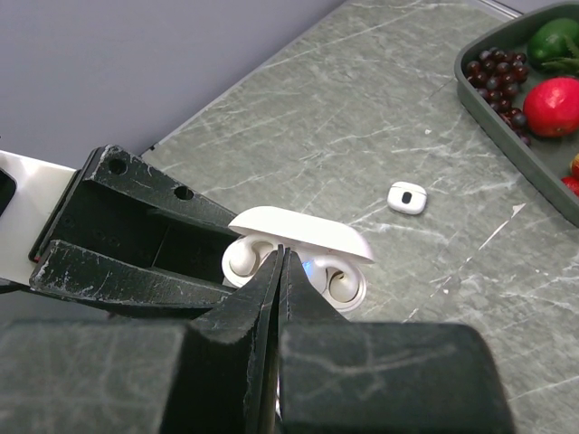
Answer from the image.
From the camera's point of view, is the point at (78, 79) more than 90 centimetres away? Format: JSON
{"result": false}
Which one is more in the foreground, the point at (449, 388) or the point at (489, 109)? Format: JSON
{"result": "point at (449, 388)"}
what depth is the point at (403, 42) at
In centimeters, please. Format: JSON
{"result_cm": 65.9}
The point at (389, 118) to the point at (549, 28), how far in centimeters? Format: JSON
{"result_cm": 27.1}
